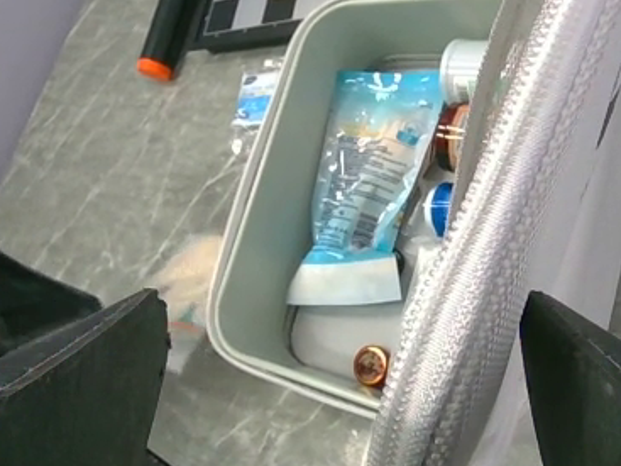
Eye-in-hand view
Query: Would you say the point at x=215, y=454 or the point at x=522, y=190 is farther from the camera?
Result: The point at x=215, y=454
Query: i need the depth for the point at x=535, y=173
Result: 105 mm
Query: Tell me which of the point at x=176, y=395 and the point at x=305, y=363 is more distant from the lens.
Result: The point at x=176, y=395
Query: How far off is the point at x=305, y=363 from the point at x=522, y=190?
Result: 384 mm
